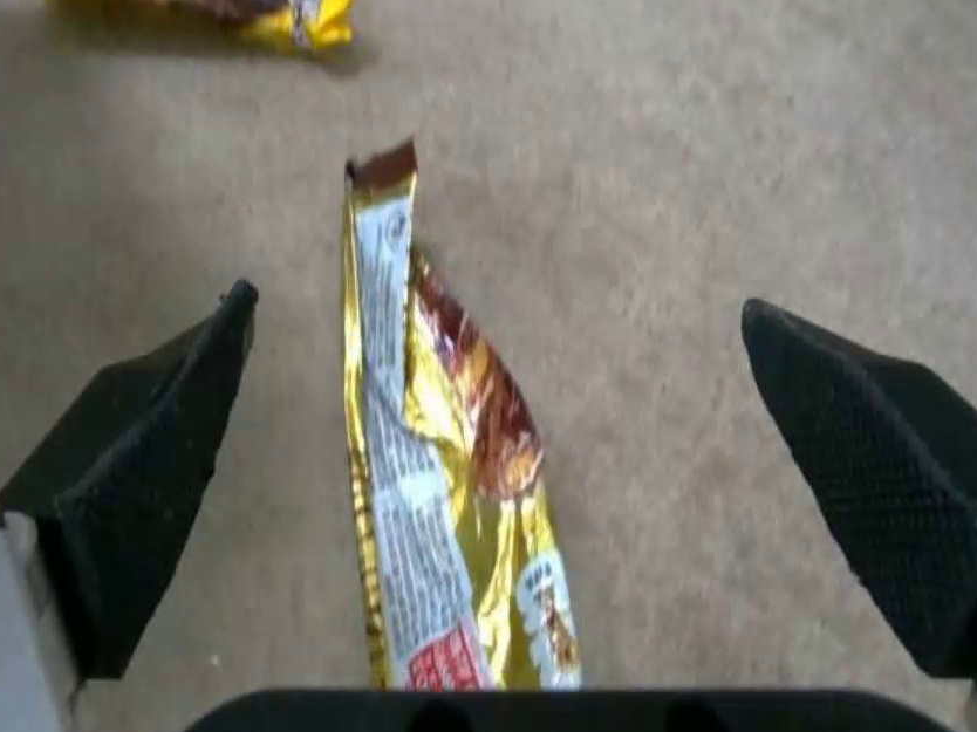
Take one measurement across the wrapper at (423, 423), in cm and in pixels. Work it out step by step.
Physical size ≈ 7.1 cm
Edges: (347, 432), (527, 411)
Apparent size = √((527 − 347)² + (432 − 411)²) = 181 px
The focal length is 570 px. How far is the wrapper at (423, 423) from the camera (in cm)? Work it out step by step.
Depth = focal length × physical size ÷ apparent size = 570 × 7.1 ÷ 181 = 22.4 cm
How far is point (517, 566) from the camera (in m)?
0.20
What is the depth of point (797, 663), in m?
0.21
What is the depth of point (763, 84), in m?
0.35
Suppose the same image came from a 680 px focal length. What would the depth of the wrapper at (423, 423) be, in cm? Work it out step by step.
Depth = focal length × physical size ÷ apparent size = 680 × 7.1 ÷ 181 = 26.7 cm
